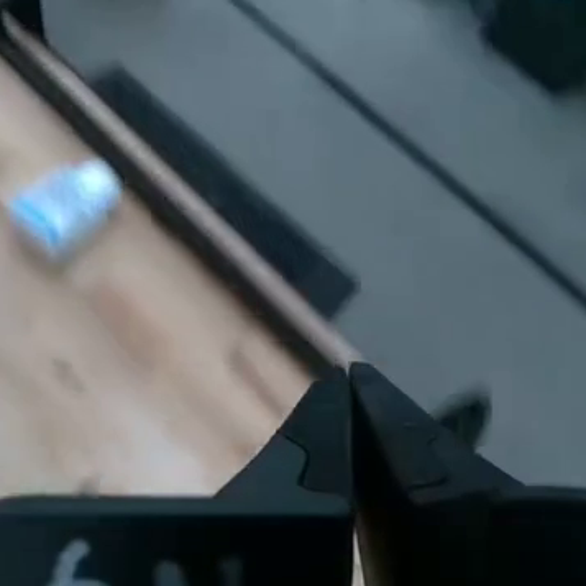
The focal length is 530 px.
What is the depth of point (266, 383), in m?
0.43
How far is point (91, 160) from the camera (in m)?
0.49
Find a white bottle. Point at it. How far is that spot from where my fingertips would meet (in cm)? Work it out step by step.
Where the fingertips would meet: at (345, 390), depth ≈ 10.9 cm
White bottle: at (61, 207), depth ≈ 42.7 cm
Ahead = object depth − fingertip depth = 42.7 − 10.9 = 31.8 cm
Right of the fingertips ≈ -19.8 cm
Down from the fingertips ≈ -9.3 cm
Total distance = √(ahead² + right² + down²) = √(31.8² + (-19.8)² + (-9.3)²) = 38.6 cm
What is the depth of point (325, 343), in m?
0.45
